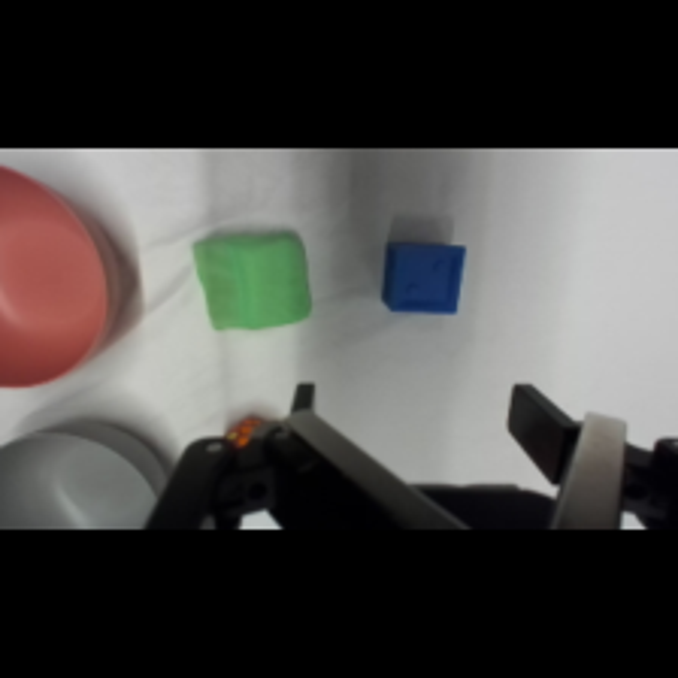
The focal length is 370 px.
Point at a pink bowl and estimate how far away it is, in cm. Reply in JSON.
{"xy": [59, 276], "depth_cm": 33.4}
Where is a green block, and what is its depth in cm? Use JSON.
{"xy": [249, 279], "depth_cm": 30.0}
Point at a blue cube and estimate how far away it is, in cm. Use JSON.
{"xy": [419, 279], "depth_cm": 29.2}
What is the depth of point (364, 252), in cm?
33.6
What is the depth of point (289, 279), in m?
0.32
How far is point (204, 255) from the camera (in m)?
0.32
